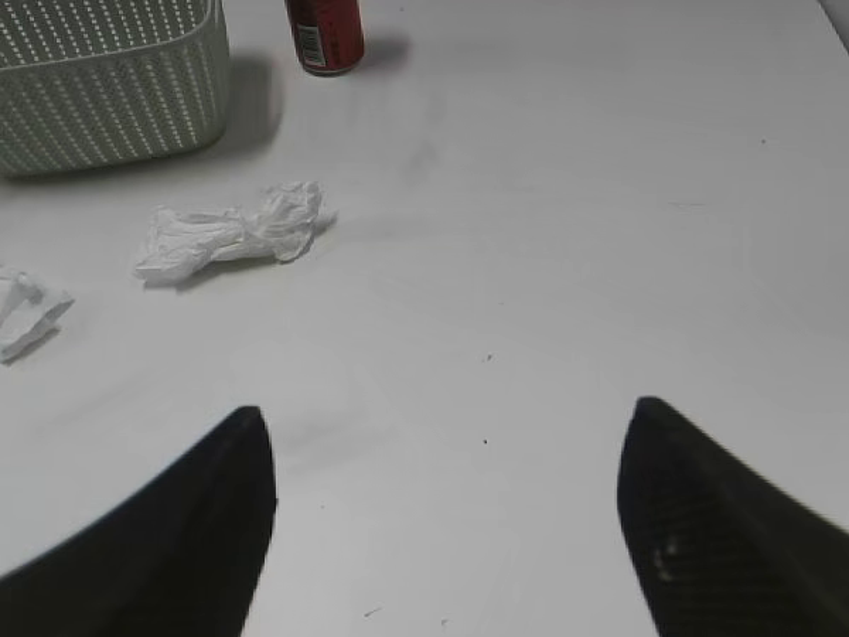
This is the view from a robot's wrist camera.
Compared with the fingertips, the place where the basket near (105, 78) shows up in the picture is higher.
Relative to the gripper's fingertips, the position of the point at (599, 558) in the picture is lower.
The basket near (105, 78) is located 40.8 centimeters from the end effector's fingertips.
